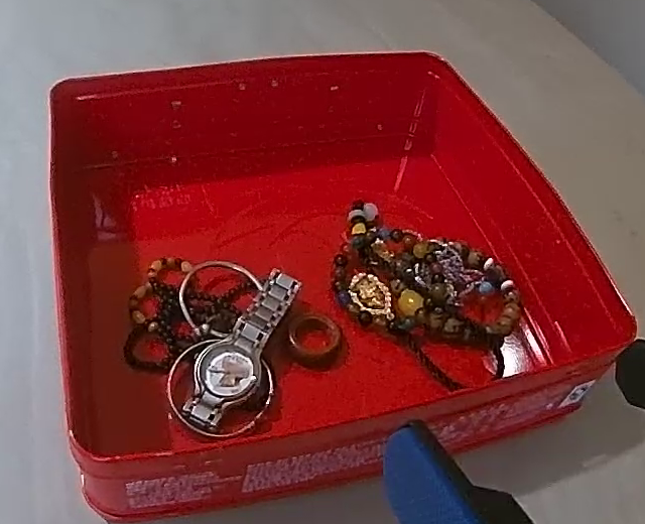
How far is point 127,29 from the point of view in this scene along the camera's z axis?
0.491 m

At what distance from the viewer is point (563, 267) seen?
313 mm

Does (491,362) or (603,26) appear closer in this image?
(491,362)

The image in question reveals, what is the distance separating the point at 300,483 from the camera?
24.1cm

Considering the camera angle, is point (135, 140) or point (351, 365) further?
point (135, 140)

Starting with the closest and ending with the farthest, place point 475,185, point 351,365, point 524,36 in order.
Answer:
point 351,365 < point 475,185 < point 524,36

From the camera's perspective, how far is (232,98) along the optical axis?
1.191ft

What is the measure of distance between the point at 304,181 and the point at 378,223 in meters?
0.055

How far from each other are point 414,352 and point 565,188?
0.206 meters

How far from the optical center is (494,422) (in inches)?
10.29

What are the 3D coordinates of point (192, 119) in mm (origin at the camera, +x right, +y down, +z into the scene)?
(-76, -86, 362)

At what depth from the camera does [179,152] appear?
0.374 m

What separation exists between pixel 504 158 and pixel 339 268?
117mm

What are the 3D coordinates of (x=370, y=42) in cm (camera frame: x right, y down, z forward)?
(5.0, -19.3, 53.6)

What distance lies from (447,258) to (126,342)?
7.12 inches

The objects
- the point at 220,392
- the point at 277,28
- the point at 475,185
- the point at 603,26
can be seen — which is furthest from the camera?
the point at 603,26

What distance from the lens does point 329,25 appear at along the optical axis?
0.547 meters

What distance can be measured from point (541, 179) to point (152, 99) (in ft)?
0.737

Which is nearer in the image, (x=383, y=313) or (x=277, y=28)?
(x=383, y=313)

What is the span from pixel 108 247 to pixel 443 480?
268 millimetres

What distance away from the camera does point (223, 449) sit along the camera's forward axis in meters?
0.195

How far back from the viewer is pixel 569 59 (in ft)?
1.983

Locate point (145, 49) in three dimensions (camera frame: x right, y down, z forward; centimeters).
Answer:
(-13.8, -17.5, 47.3)
